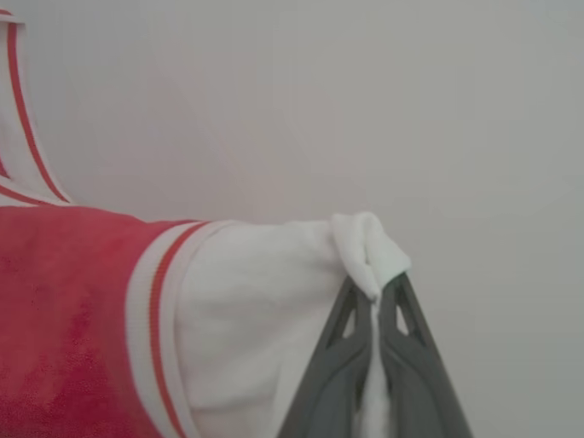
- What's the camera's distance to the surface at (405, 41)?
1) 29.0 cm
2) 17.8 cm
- 1
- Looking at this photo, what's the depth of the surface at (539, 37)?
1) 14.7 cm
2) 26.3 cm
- 2
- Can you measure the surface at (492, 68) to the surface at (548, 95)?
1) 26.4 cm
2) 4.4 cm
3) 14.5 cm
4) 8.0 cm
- 2
